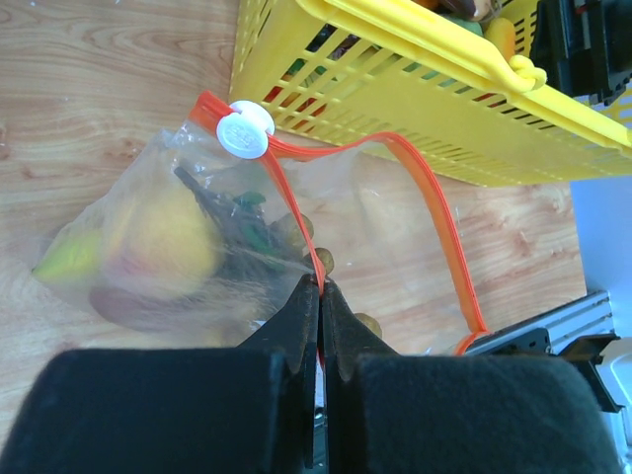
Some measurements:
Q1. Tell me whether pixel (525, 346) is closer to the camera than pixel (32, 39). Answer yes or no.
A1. No.

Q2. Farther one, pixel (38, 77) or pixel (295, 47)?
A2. Pixel (38, 77).

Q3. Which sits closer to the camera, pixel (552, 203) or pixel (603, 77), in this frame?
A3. Pixel (603, 77).

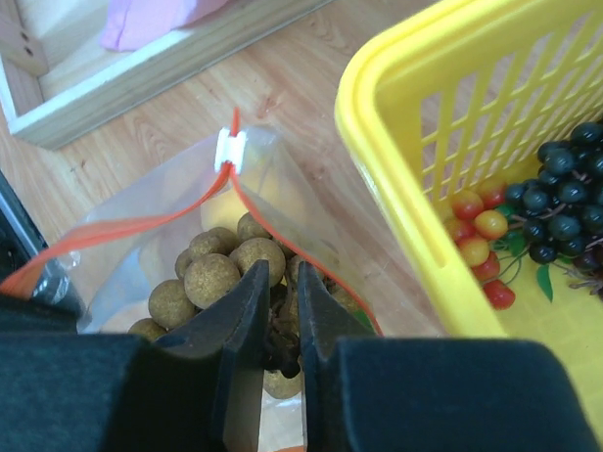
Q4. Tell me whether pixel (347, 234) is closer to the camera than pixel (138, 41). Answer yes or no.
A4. Yes.

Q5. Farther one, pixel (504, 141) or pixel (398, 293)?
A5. Pixel (398, 293).

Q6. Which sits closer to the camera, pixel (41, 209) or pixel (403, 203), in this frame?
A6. Pixel (403, 203).

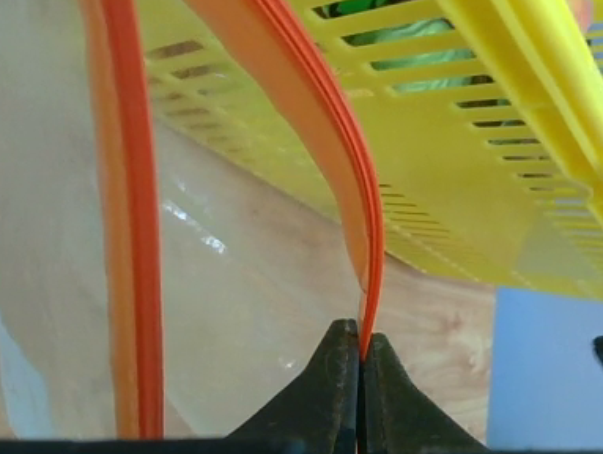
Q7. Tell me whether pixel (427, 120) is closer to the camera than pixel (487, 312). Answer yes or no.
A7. Yes.

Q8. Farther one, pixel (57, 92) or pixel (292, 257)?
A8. Pixel (292, 257).

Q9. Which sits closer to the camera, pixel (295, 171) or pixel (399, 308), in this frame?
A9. Pixel (295, 171).

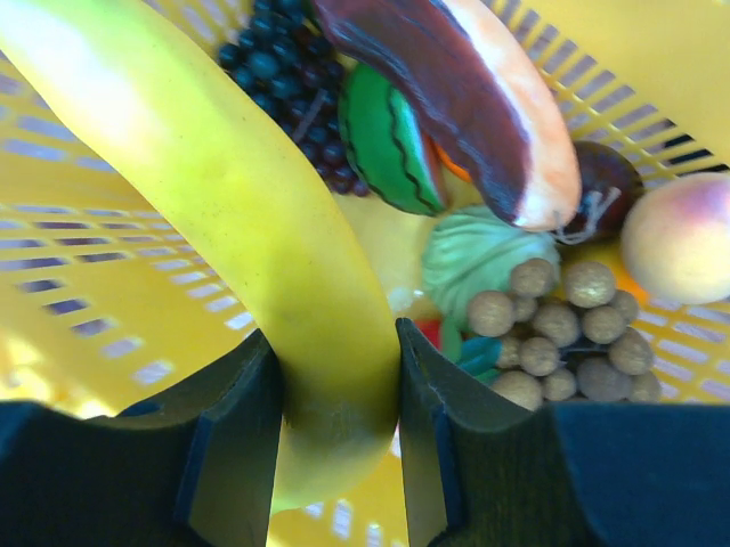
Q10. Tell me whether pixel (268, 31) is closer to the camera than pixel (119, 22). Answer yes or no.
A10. No.

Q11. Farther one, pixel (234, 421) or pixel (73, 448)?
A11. Pixel (234, 421).

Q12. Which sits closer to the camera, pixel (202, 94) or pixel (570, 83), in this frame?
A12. Pixel (202, 94).

